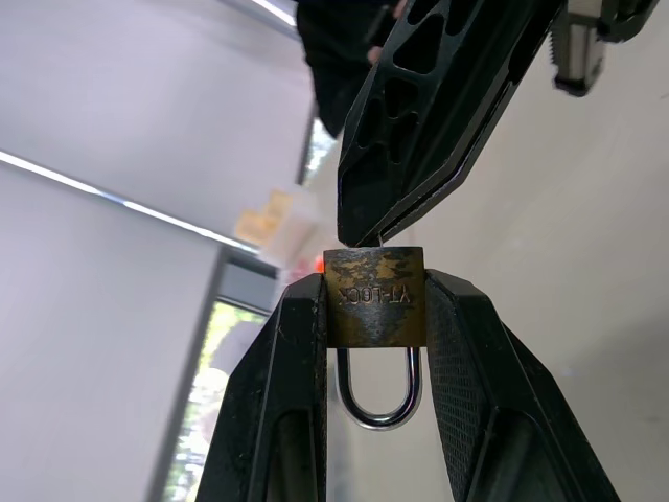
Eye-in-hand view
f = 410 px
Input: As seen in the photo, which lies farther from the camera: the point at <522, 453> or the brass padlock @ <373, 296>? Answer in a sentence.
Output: The farther one is the brass padlock @ <373, 296>.
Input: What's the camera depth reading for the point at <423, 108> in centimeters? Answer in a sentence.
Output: It's 8.1 cm away.
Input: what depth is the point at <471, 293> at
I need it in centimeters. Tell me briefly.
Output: Roughly 7.8 cm.
